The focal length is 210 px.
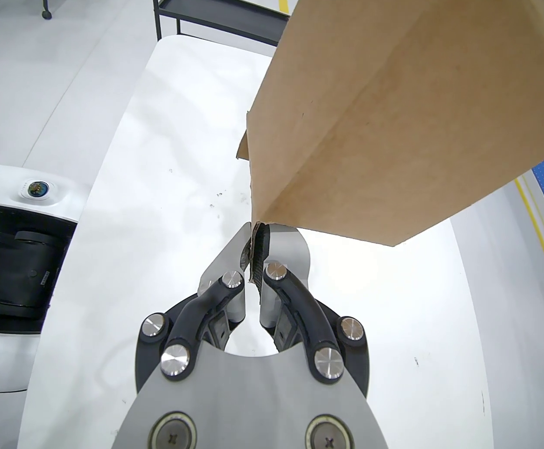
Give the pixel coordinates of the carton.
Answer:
(377, 124)

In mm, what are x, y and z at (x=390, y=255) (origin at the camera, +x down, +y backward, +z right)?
(51, -336, 185)

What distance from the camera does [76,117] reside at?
859mm

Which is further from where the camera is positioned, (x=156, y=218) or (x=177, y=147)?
(x=177, y=147)

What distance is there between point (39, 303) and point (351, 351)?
0.779 metres

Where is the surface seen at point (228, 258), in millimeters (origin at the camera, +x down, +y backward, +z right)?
(17, -101, -23)

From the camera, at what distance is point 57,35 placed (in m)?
0.991

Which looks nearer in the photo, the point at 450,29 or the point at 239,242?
the point at 450,29

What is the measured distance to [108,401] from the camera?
0.184m

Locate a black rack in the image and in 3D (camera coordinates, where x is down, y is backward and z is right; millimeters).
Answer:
[220,21], at (-981, -924, -249)

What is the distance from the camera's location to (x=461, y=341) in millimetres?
315

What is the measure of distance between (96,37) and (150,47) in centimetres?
31.9

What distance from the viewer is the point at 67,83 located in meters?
0.906

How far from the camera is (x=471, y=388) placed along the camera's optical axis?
0.292m

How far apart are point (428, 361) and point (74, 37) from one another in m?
2.011

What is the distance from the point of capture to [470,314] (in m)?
0.338

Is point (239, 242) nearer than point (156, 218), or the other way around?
point (239, 242)

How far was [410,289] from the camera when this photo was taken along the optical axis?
12.71 inches

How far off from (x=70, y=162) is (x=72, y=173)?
0.057 meters
